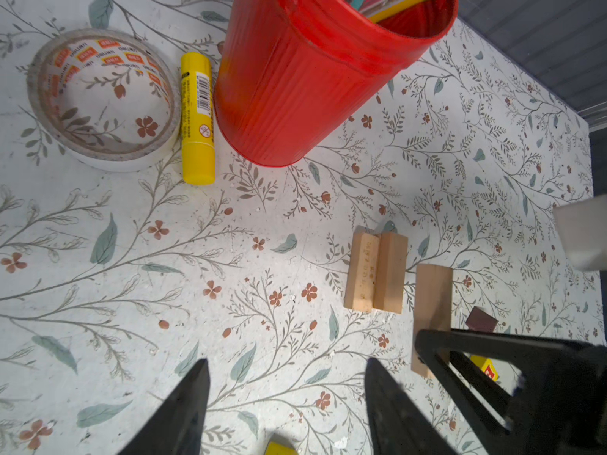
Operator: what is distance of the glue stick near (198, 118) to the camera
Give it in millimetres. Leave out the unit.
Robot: 197
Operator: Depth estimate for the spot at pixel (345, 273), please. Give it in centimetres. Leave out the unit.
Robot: 27.4
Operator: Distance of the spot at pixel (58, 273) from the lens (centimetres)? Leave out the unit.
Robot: 16.5
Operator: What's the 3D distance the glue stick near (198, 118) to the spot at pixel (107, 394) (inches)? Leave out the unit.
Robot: 7.9
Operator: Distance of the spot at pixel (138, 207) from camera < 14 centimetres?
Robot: No.
